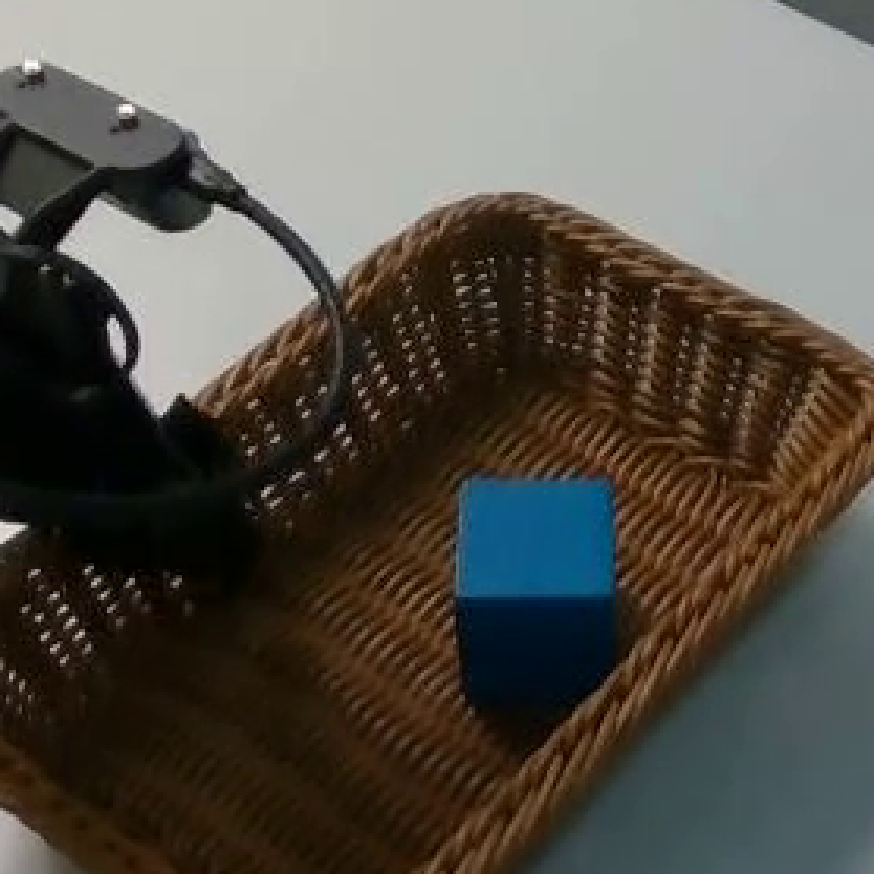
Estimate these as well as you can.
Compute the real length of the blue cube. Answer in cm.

7.4

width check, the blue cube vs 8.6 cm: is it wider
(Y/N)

N.

